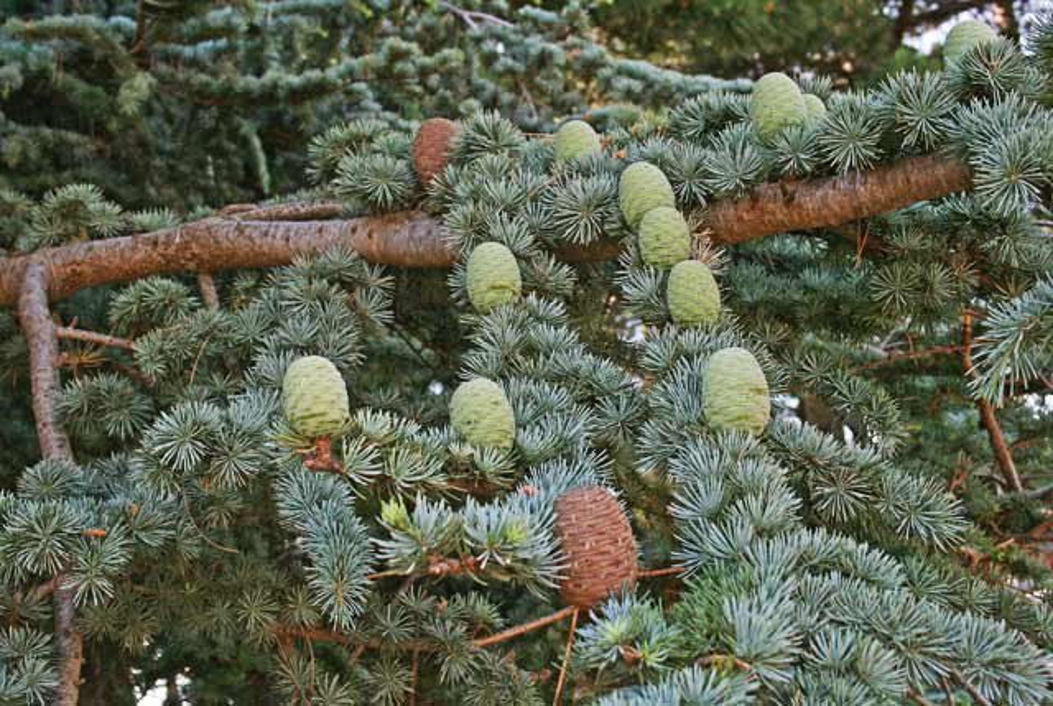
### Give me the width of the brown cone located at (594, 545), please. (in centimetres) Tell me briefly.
Around 5cm, I'd say.

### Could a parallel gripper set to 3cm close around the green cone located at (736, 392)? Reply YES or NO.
NO

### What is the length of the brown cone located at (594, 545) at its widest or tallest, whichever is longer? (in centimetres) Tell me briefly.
I'd guess 8cm.

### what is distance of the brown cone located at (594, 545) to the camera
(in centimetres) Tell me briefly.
Roughly 96cm from the viewpoint.

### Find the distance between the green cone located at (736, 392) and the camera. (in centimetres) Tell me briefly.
The depth is 104cm.

